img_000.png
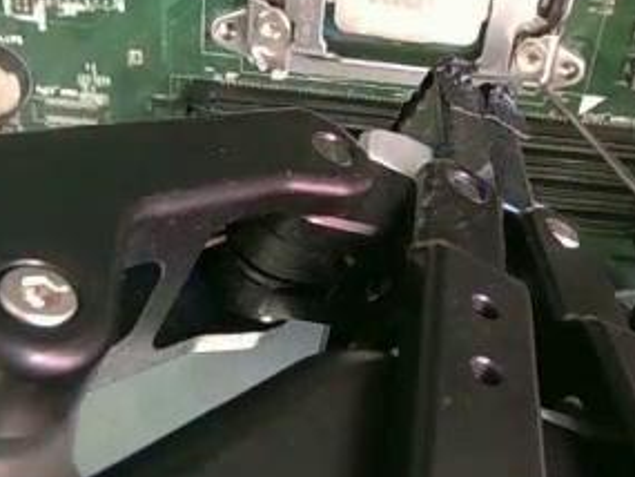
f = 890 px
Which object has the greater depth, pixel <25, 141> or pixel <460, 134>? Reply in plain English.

Pixel <460, 134>.

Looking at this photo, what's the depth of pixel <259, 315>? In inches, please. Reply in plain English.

About 4.3 inches from the camera.

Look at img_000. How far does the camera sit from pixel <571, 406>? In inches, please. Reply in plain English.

About 3.8 inches.

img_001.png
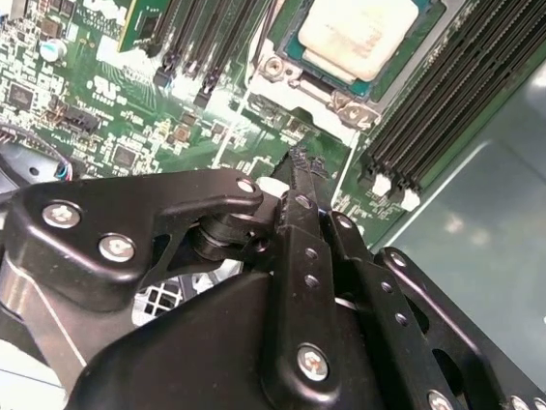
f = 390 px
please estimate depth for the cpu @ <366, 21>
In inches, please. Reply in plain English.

Roughly 6.6 inches from the viewpoint.

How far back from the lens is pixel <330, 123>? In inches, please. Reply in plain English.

Pixel <330, 123> sits about 7.6 inches away.

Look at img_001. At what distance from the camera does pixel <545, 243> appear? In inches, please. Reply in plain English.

Estimated at 5.9 inches.

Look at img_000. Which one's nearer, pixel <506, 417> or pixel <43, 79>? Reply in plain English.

Pixel <506, 417> is the nearer one.

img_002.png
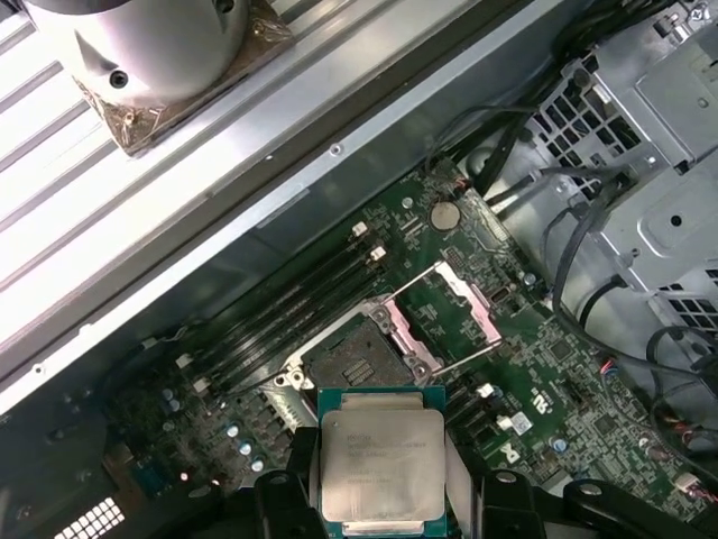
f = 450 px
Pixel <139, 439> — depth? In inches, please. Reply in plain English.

Somewhere near 11.9 inches.

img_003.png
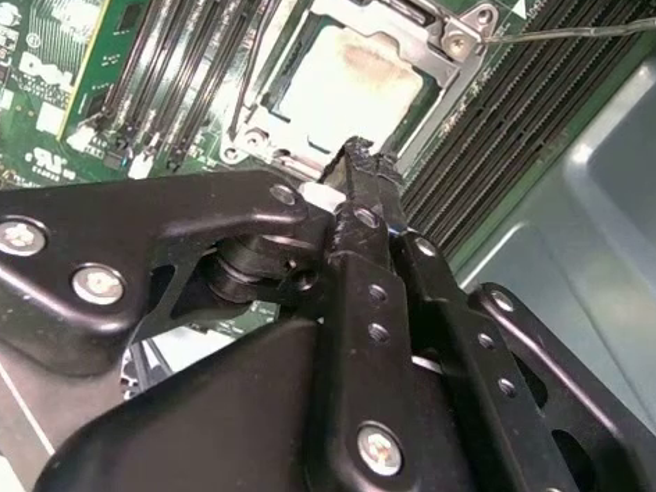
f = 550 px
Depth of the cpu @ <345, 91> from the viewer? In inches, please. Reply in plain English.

The depth is 7.9 inches.

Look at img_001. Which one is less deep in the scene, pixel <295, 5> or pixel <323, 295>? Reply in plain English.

Looks like pixel <323, 295>.

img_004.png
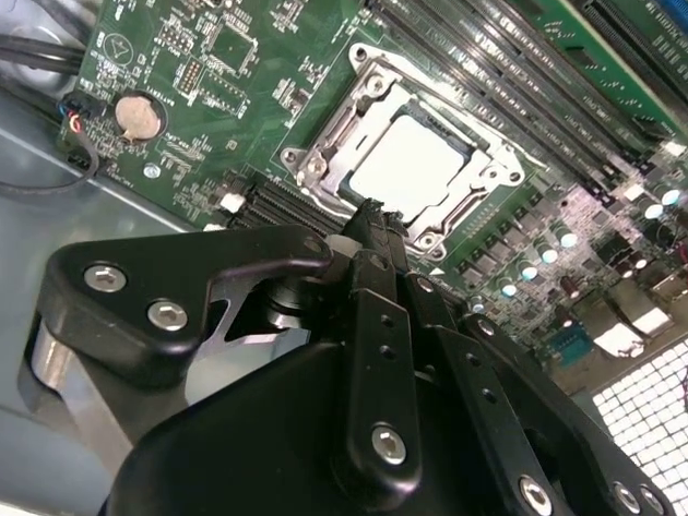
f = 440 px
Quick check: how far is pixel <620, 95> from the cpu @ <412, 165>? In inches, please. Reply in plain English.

Looks like 3.5 inches.

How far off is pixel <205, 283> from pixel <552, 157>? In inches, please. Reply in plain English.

Best guess: 7.1 inches.

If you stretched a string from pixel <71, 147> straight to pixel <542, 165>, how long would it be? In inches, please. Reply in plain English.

8.9 inches or so.

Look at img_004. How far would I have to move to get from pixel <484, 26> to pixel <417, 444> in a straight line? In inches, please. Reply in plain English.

Approximately 6.6 inches.

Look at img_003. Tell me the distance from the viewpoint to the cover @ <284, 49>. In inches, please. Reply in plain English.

7.6 inches from the camera.

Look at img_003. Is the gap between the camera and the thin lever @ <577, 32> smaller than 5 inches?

no

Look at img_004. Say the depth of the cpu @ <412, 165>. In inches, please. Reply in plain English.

Around 7.9 inches.

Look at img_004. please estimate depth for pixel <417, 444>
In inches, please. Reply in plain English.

I'd estimate 2.6 inches.

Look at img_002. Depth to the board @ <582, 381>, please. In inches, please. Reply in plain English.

Depth: 12.0 inches.

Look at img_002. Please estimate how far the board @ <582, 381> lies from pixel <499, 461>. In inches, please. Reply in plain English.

Roughly 3.1 inches.

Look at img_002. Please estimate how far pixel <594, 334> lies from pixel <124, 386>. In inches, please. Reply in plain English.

Somewhere around 13.2 inches.

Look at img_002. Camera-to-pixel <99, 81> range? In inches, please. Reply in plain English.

Roughly 12.4 inches from the viewpoint.

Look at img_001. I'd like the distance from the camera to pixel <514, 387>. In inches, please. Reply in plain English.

That's 3.4 inches.

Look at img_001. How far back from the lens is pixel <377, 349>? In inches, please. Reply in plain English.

Roughly 3.1 inches from the viewpoint.

